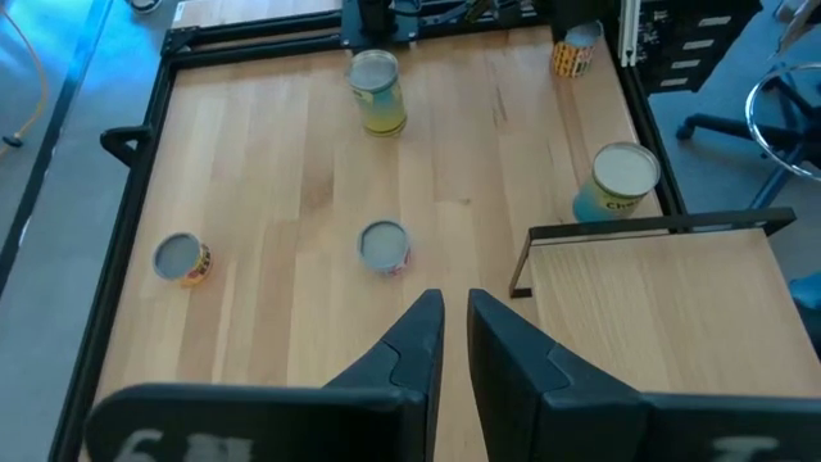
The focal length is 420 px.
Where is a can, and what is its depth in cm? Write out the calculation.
Pixel: (372, 72)
Opposite edges: (369, 50), (382, 135)
Size in pixels = √((382 - 369)² + (135 - 50)²) = 86 px
True size ≈ 11.5 cm
Depth = focal length · true size / size in pixels = 420 · 11.5 / 86 = 56.2 cm
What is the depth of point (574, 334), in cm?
33.2
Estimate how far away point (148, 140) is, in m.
0.636
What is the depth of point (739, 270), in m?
0.338
